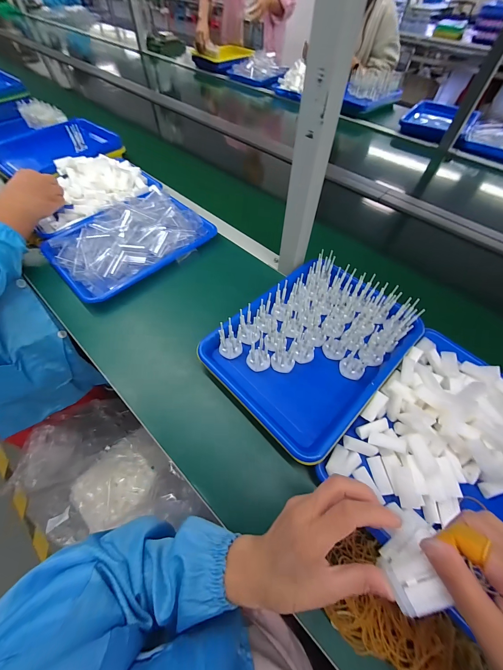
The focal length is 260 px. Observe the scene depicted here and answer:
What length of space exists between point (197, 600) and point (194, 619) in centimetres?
1.6

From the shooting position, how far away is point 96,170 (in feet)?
2.220

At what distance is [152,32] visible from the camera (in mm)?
1754

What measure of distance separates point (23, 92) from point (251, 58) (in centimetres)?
120.1

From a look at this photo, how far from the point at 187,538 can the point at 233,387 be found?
19.3 cm

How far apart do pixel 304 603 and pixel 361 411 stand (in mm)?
228

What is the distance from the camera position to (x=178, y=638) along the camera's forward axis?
235 millimetres

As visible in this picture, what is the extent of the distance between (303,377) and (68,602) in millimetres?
352

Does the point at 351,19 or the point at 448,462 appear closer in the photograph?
the point at 351,19

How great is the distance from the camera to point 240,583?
0.235 m

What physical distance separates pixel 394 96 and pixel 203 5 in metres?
1.224

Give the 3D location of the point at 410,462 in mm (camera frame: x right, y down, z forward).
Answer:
(206, 166, 332)

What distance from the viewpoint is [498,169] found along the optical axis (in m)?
1.093

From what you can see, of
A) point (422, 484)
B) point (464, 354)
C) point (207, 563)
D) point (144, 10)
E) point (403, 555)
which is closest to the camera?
point (403, 555)

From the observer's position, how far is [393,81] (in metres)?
1.292

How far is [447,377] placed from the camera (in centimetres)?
40.3

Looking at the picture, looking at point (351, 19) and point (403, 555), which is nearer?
point (403, 555)

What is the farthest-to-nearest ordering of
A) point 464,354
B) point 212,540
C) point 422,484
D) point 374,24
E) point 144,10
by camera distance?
point 144,10 > point 374,24 > point 464,354 > point 422,484 > point 212,540

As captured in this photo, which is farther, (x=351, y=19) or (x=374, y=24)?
(x=374, y=24)

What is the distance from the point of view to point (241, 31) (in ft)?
5.382

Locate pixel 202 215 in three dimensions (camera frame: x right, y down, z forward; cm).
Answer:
(-12.3, -30.0, 64.0)

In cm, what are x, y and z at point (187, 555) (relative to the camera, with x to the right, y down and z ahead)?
(-6.1, 21.1, 24.4)

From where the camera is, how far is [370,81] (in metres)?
1.279
